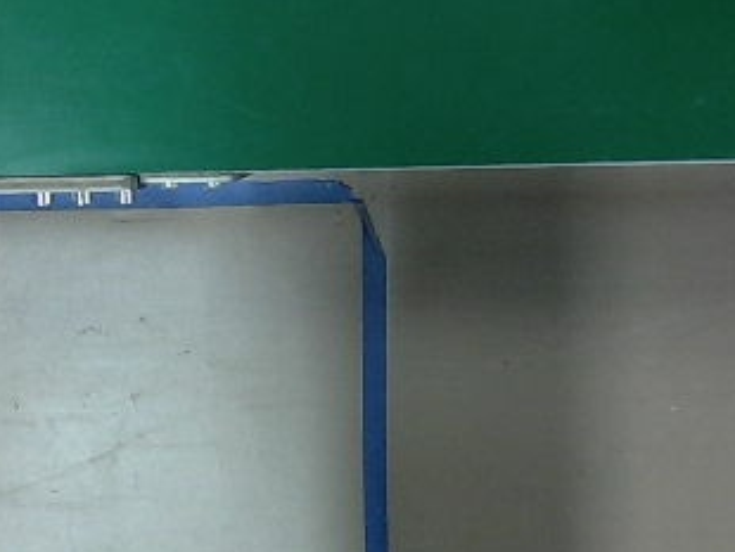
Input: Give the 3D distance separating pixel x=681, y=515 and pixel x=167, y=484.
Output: Best guess: 22.0 centimeters.
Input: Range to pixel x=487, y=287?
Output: Its depth is about 45.7 centimeters.
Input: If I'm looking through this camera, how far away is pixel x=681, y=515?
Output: Around 47.3 centimeters.
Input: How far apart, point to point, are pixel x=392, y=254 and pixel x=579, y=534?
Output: My estimate is 14.5 centimeters.
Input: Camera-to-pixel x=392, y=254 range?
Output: The depth is 45.3 centimeters.
